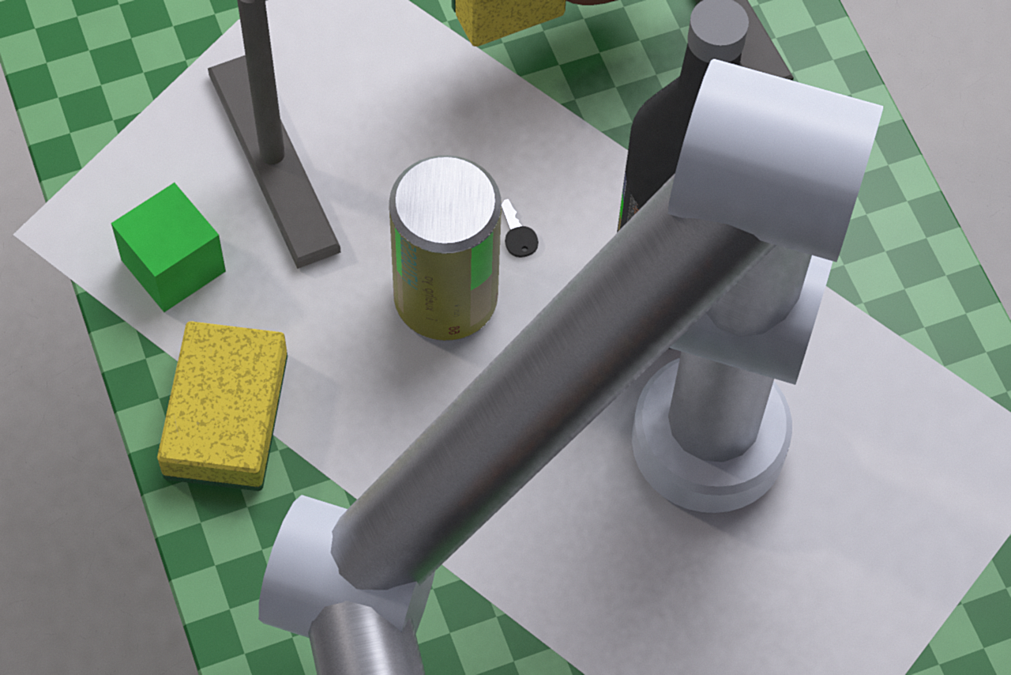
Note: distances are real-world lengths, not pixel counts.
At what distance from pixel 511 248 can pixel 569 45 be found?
16.4 cm

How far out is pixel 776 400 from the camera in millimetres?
1338

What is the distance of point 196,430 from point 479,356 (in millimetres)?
185

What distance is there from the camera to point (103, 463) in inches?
80.62

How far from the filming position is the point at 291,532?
1172 millimetres

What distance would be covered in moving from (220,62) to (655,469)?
416mm

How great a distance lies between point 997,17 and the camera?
229.6 cm

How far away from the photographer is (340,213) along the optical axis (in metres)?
1.431

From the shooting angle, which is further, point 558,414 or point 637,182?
point 637,182

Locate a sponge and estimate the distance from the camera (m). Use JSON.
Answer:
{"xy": [223, 406], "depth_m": 1.333}

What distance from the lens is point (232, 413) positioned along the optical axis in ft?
4.368

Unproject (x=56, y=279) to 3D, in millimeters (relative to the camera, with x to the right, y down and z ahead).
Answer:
(-432, -56, 2134)

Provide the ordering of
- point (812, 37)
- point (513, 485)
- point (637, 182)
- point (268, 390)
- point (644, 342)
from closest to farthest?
point (644, 342) < point (513, 485) < point (637, 182) < point (268, 390) < point (812, 37)

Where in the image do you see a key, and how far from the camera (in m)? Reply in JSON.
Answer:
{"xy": [518, 234], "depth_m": 1.423}

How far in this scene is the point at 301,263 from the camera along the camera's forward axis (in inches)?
55.34

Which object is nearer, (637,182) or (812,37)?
(637,182)

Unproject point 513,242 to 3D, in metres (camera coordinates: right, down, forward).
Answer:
(0.005, -0.061, 1.420)

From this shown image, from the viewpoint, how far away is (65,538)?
201.4cm

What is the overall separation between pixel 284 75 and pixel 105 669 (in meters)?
0.702
